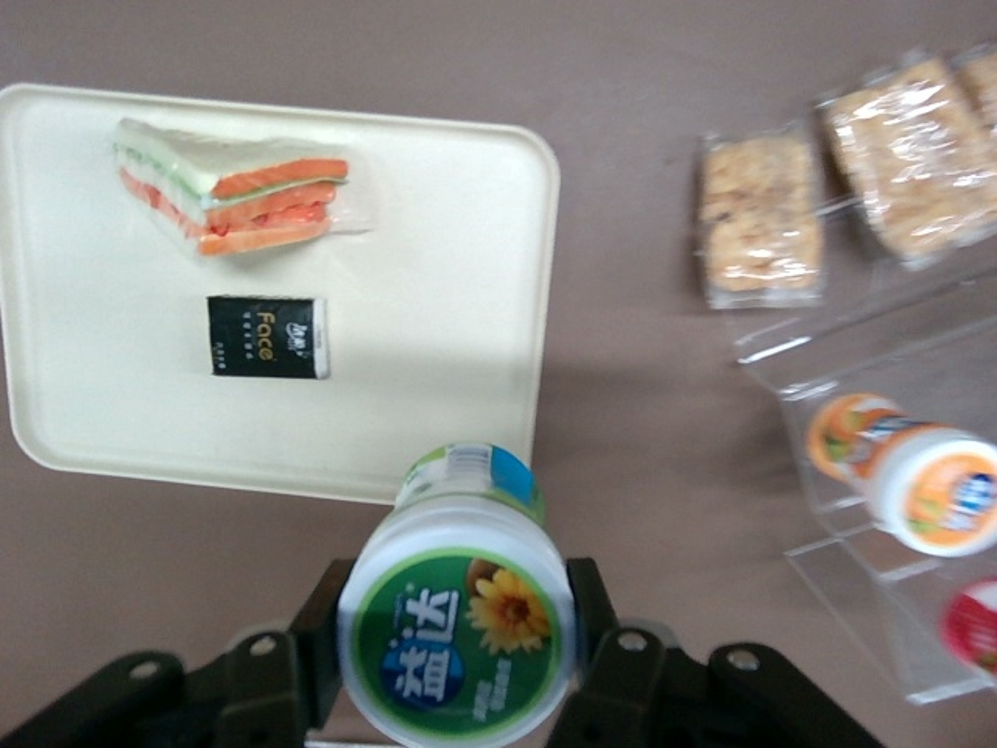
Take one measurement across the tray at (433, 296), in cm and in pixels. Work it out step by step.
Actual size ≈ 27.1 cm
Edges: (249, 487), (282, 109)
Size in pixels = √((282 - 249)² + (487 - 109)²) = 379 px
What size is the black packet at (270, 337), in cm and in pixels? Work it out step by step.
Actual size ≈ 7.4 cm
Edges: (211, 337), (324, 337)
Size in pixels = 324 - 211 = 113 px
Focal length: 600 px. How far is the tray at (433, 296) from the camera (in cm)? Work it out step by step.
Distance = focal length · actual size / size in pixels = 600 · 27.1 / 379 = 42.9 cm
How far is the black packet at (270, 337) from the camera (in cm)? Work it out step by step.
Distance = focal length · actual size / size in pixels = 600 · 7.4 / 113 = 39.3 cm
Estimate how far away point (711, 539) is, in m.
0.447
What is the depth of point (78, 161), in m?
0.406
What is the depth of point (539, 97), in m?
0.386
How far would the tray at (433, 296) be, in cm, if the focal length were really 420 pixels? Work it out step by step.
Distance = focal length · actual size / size in pixels = 420 · 27.1 / 379 = 30.0 cm
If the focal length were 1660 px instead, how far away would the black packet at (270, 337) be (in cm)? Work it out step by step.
Distance = focal length · actual size / size in pixels = 1660 · 7.4 / 113 = 108.7 cm
